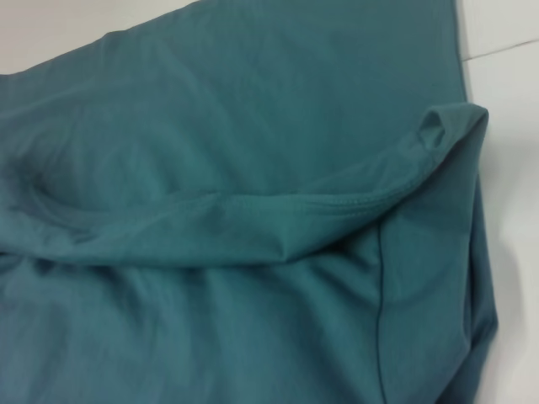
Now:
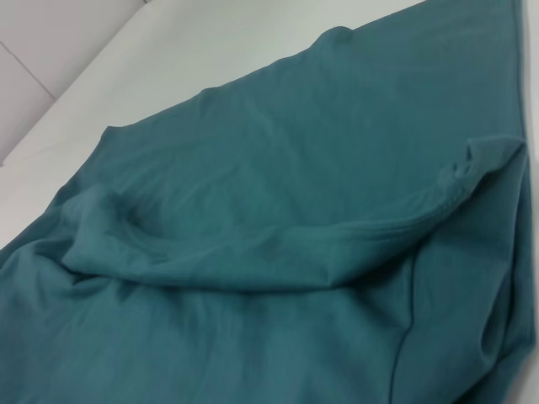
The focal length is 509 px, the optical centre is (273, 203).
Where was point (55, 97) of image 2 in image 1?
out of view
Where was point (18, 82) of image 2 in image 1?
out of view
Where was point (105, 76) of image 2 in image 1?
out of view
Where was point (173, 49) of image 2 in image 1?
out of view
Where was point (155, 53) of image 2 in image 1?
out of view
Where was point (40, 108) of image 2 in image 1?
out of view
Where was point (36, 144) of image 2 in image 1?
out of view
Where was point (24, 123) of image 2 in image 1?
out of view
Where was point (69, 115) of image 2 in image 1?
out of view
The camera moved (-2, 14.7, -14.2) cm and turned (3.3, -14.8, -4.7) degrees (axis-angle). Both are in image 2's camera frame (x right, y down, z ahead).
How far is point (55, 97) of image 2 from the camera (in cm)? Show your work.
Match in image 1: out of view, so can't triangulate
Depth by eye ~ 113.6 cm
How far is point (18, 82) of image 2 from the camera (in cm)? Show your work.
Match in image 1: out of view, so can't triangulate
Depth by eye ~ 106.6 cm
